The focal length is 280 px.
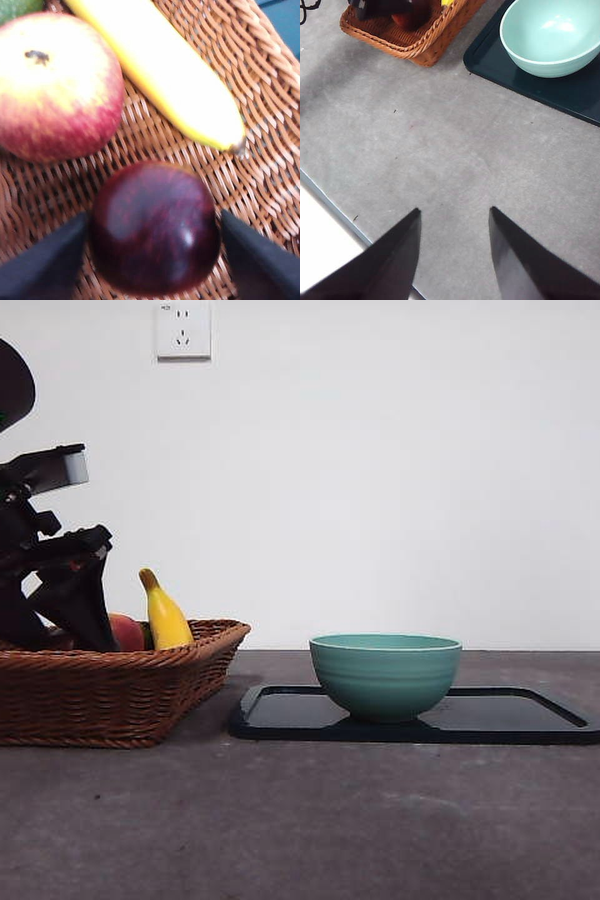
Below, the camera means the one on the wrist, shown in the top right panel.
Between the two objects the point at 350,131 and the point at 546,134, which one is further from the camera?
the point at 350,131

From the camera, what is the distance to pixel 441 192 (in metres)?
0.336

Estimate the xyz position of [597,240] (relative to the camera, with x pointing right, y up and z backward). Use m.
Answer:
(0.137, -0.084, -0.262)

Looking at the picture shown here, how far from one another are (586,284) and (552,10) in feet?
1.220

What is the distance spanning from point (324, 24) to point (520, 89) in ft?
1.470

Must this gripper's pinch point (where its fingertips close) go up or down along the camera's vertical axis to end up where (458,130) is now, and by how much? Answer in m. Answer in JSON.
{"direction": "up", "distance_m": 0.055}

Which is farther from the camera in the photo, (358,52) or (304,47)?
(304,47)

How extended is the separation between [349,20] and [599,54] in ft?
1.231

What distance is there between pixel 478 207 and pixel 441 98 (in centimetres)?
16.7

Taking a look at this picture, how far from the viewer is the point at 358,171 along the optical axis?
15.47 inches

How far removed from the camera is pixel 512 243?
0.088 meters

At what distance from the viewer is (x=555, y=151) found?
0.309 meters

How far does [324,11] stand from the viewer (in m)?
0.600

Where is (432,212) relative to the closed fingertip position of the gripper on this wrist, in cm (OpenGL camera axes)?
(-2.3, -4.3, -20.6)

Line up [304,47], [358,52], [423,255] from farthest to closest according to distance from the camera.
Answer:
1. [304,47]
2. [358,52]
3. [423,255]

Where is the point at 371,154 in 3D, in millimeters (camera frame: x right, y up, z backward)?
(-110, -7, -397)

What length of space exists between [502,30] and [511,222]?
0.921 feet

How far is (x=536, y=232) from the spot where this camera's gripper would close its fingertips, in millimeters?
188

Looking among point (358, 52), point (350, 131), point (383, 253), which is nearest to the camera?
point (383, 253)

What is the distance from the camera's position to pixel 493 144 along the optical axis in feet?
1.109

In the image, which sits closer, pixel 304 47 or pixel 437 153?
pixel 437 153

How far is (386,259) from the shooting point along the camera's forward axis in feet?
0.264

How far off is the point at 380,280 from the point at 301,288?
1.128 feet

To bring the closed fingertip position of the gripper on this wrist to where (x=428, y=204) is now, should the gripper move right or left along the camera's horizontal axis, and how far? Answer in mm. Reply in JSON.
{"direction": "left", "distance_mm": 29}

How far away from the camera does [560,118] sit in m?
0.323

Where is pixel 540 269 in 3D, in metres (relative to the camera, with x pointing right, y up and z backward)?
(0.024, -0.031, -0.074)

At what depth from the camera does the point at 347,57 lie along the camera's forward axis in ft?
1.663
